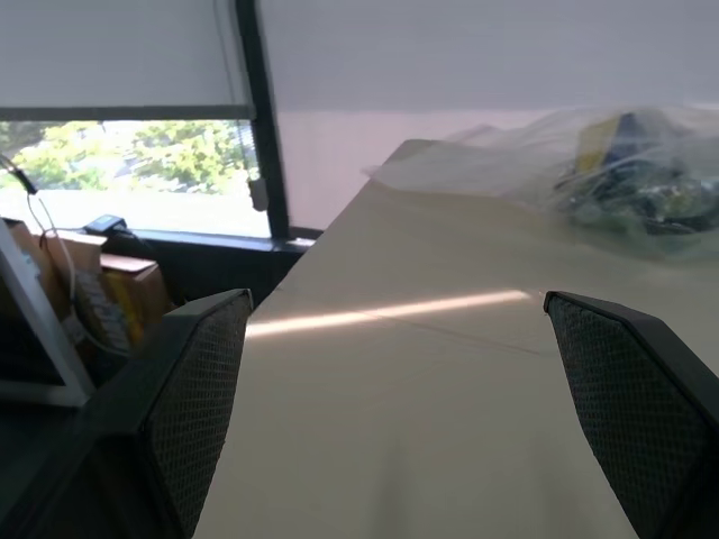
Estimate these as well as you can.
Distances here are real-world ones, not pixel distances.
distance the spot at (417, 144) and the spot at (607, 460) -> 672 mm
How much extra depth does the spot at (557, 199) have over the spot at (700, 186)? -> 62 mm
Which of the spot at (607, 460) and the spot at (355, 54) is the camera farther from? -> the spot at (355, 54)
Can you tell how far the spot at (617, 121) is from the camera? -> 499 mm
